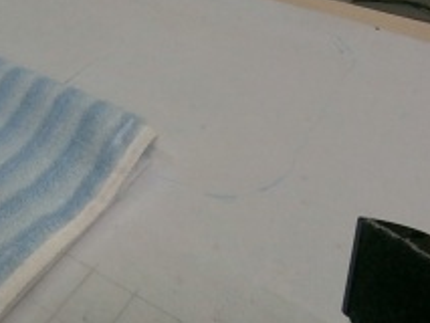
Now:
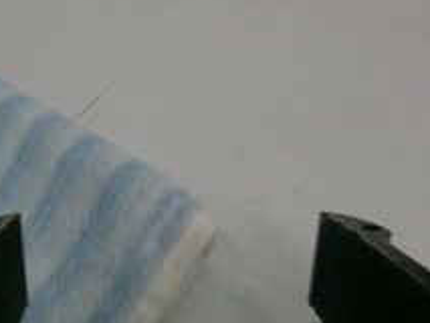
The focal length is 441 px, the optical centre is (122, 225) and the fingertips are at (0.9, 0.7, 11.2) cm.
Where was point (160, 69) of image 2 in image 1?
[121, 55]
